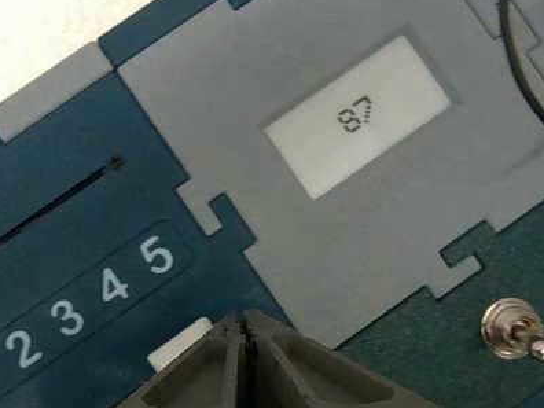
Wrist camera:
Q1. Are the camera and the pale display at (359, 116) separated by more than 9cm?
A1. Yes

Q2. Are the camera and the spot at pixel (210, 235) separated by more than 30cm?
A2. No

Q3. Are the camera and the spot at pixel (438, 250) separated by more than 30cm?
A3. No

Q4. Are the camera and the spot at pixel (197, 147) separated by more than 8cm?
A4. Yes

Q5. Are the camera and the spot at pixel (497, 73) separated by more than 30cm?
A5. No

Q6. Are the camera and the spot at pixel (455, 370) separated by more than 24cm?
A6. No

